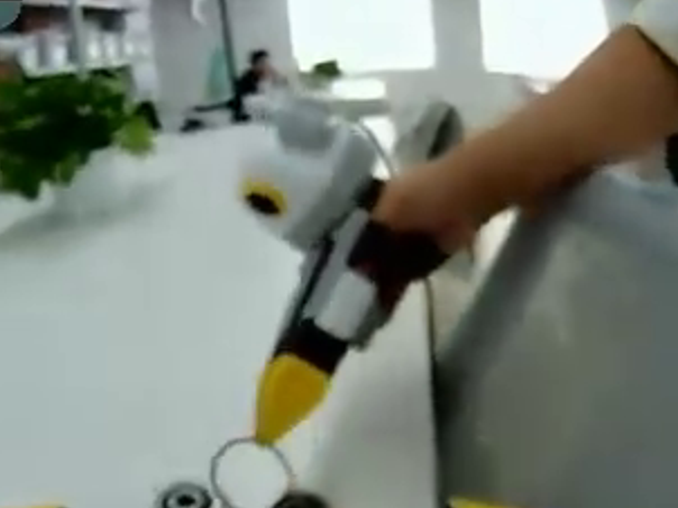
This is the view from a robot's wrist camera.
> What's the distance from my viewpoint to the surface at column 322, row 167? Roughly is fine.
10 in.
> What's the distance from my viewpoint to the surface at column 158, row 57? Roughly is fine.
187 in.
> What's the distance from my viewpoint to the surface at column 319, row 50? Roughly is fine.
193 in.
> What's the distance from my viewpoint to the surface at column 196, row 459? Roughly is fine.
12 in.
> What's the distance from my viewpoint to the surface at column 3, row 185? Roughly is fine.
29 in.
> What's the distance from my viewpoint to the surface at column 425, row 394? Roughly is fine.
14 in.
